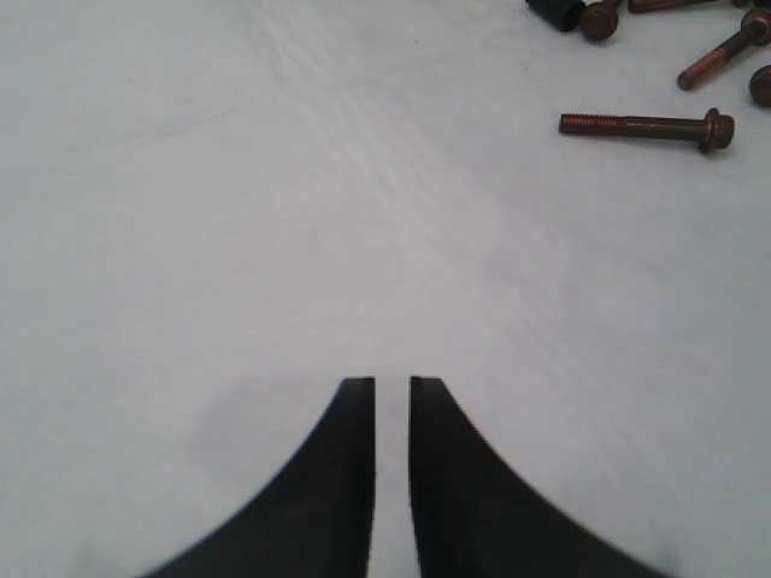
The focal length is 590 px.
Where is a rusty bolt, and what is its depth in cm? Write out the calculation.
Position in the image: (598, 23)
Edges: (580, 21), (618, 21)
Size in the image = 618 - 580 = 38 px
Physical size ≈ 1.9 cm
Depth = focal length * physical size / size in the image = 590 * 1.9 / 38 = 29.5 cm
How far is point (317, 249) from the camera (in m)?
0.240
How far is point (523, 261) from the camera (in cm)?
23.5
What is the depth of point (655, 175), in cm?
26.3
